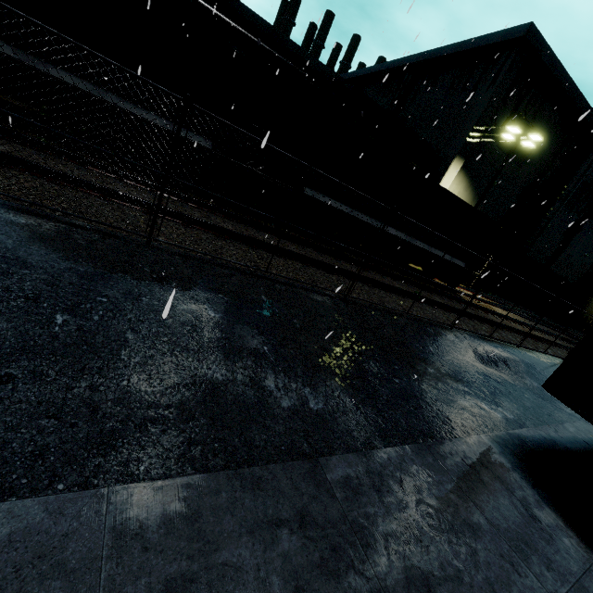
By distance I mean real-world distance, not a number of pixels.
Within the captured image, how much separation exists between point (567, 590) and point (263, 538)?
7.73ft

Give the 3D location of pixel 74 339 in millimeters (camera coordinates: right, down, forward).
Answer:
(-1978, 384, 2643)

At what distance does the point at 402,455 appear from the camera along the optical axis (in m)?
2.69

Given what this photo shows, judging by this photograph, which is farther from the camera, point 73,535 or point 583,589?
point 583,589

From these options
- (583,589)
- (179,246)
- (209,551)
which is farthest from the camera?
(179,246)

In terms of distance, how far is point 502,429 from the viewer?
5.13 meters

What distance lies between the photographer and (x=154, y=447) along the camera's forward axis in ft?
7.48

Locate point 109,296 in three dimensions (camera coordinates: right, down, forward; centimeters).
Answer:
(-200, 0, 317)

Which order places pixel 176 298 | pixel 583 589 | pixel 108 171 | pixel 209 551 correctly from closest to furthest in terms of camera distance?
pixel 209 551 → pixel 583 589 → pixel 176 298 → pixel 108 171

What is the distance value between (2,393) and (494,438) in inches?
195

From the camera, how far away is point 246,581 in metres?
1.41

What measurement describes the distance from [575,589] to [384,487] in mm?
1560

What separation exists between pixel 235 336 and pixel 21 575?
256cm

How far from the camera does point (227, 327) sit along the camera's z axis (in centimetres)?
365

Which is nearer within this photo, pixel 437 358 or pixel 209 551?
pixel 209 551

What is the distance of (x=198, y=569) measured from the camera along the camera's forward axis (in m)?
1.38

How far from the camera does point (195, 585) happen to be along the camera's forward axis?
1.33 metres

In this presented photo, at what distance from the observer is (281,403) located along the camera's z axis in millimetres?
3285

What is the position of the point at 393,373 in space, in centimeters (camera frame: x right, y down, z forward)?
(171, 137, 523)

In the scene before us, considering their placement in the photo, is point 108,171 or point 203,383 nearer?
point 203,383

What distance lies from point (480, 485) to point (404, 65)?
34771 millimetres

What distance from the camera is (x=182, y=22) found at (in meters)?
7.61

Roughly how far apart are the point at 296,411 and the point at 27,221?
4176mm
